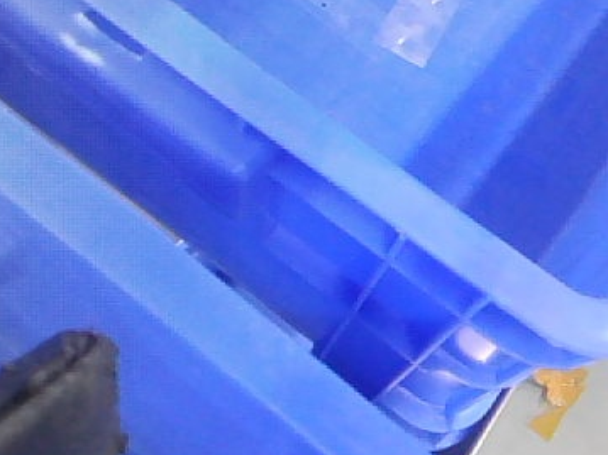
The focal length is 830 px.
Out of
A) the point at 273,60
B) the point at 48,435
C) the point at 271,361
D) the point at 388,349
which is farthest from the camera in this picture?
the point at 273,60

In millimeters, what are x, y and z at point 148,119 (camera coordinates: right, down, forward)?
(-42, -29, 229)

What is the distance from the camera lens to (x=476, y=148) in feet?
1.345

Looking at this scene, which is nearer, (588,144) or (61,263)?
(61,263)

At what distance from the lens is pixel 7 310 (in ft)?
0.957

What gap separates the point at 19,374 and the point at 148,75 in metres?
0.151

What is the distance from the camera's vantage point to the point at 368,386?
31.7cm

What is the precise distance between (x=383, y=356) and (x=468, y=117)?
0.571ft

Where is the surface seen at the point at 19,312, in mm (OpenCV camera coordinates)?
(-91, 27, 282)

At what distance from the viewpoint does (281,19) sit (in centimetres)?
41.5

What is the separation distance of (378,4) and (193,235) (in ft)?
0.630

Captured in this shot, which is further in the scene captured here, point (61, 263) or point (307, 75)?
point (307, 75)

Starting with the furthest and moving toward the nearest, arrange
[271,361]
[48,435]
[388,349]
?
[388,349] → [271,361] → [48,435]

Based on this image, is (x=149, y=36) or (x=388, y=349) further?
(x=388, y=349)

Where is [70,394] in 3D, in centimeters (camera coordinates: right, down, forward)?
(-2.4, 1.7, 8.9)

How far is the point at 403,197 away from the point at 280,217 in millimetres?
52

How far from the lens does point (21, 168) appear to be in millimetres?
200

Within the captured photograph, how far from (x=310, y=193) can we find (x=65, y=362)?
139 millimetres

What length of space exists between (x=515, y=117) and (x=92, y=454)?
0.362 meters

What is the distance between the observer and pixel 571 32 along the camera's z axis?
1.495ft

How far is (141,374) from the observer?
0.239 m

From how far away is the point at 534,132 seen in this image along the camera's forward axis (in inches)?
16.53

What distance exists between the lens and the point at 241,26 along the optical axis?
40.7 centimetres
